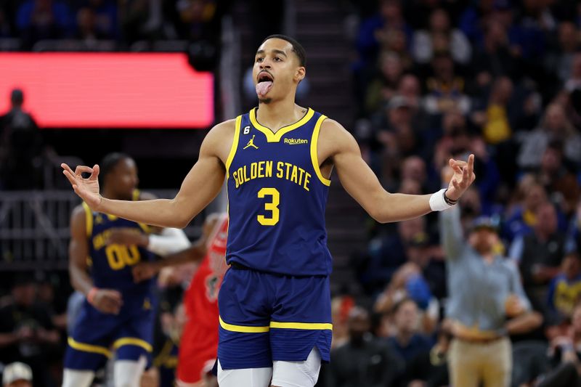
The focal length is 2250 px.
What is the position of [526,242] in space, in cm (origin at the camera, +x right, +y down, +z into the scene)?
(264, 55, 2519)

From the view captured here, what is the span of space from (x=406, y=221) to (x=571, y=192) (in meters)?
2.28

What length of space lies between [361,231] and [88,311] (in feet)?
47.0

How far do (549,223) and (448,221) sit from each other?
488 centimetres

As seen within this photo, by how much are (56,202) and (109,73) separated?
5.95 ft

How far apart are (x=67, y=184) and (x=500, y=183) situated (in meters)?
5.89

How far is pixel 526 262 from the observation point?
2508cm

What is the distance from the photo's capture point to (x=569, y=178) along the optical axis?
27281 millimetres

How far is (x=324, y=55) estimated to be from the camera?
33844 mm

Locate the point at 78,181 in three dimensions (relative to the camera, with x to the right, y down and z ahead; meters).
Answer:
(-1.03, -0.06, 10.97)

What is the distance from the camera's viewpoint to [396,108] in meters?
30.3

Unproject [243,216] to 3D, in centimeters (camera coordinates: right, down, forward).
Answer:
(-22, 11, 1076)

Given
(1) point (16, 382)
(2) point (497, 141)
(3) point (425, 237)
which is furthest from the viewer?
(2) point (497, 141)

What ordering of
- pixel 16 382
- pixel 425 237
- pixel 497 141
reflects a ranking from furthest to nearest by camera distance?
pixel 497 141, pixel 425 237, pixel 16 382

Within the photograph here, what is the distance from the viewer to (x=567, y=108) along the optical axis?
3130 cm

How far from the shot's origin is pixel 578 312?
776 inches

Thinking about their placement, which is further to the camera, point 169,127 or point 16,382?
point 169,127

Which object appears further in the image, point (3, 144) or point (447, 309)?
point (3, 144)

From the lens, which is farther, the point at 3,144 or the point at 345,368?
the point at 3,144

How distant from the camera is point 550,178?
2817cm

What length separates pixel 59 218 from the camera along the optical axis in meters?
29.1

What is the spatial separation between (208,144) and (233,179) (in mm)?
358

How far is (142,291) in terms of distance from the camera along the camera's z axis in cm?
1672
